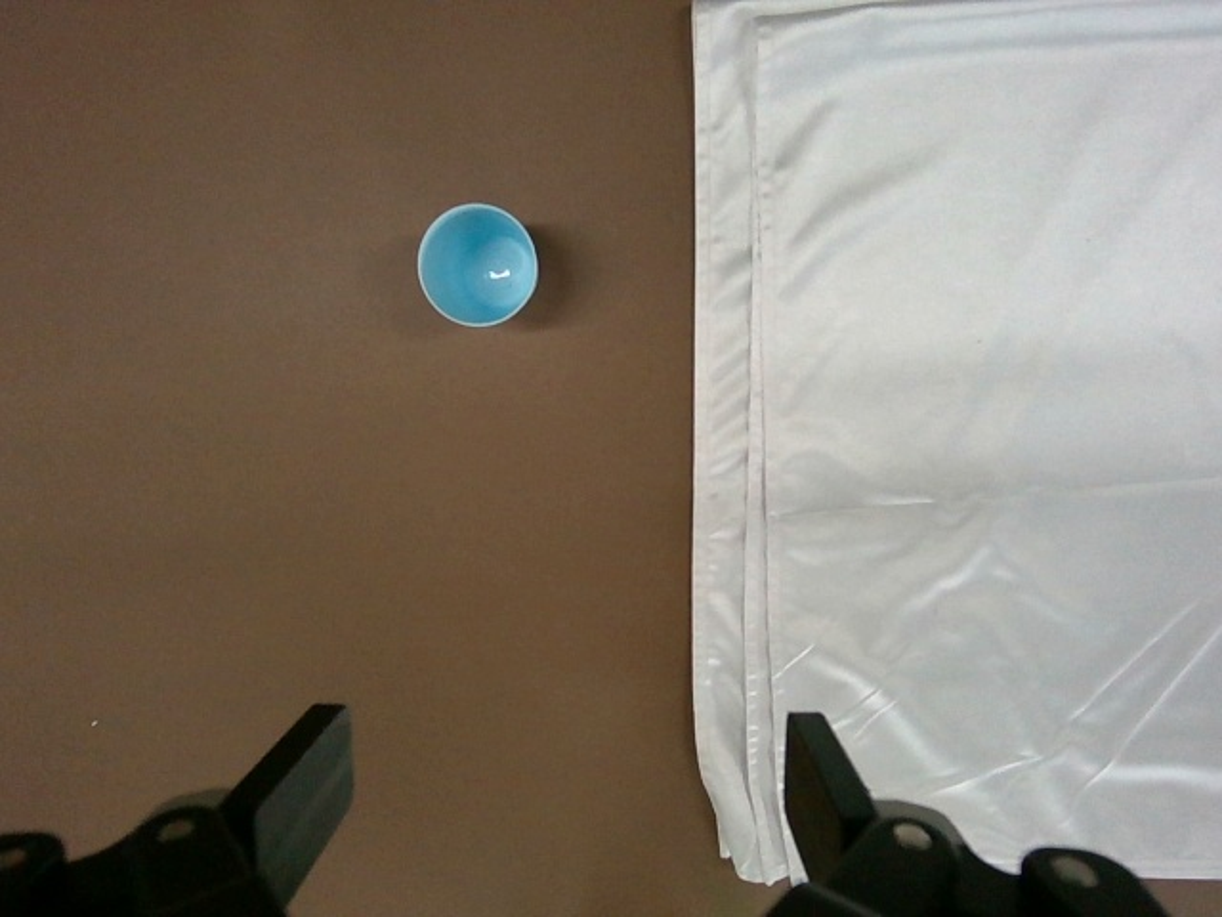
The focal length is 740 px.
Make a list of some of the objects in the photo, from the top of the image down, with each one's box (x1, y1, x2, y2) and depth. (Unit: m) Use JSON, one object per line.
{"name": "white satin cloth", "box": [693, 0, 1222, 881], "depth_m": 0.568}
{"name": "blue cup", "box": [418, 203, 538, 327], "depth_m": 0.539}

